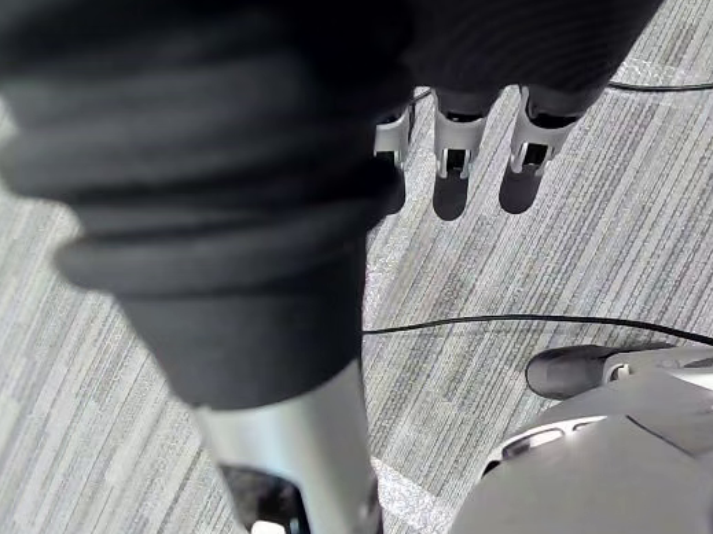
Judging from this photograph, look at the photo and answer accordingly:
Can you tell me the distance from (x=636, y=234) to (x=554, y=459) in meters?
0.477

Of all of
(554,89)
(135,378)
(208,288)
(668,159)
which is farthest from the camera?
(135,378)

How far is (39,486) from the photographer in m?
0.805

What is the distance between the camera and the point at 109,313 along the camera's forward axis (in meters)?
0.817

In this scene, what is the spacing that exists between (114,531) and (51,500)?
160 millimetres

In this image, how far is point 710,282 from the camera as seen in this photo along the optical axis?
1.587 feet

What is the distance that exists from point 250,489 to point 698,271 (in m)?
0.603

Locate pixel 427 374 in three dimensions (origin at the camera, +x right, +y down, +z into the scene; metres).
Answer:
(0.102, 0.153, 0.586)

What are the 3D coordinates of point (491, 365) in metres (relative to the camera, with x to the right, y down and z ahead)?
(0.185, 0.136, 0.558)

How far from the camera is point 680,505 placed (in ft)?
0.346

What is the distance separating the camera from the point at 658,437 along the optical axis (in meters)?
0.142

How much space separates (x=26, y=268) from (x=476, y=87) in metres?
1.095

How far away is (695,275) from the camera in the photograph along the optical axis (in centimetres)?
49.0

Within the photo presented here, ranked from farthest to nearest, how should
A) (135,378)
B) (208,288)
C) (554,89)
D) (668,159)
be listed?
1. (135,378)
2. (668,159)
3. (554,89)
4. (208,288)

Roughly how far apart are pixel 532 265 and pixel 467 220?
0.108m

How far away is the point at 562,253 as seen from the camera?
0.542 meters

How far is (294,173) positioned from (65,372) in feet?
3.205

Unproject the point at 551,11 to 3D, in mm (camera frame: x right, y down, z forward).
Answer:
(33, -43, 69)

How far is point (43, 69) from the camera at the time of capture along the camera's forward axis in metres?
0.048

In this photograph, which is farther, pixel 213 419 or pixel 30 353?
pixel 30 353

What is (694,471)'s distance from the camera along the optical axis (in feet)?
0.389

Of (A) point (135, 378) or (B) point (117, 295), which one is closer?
(B) point (117, 295)

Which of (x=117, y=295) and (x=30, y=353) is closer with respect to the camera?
(x=117, y=295)
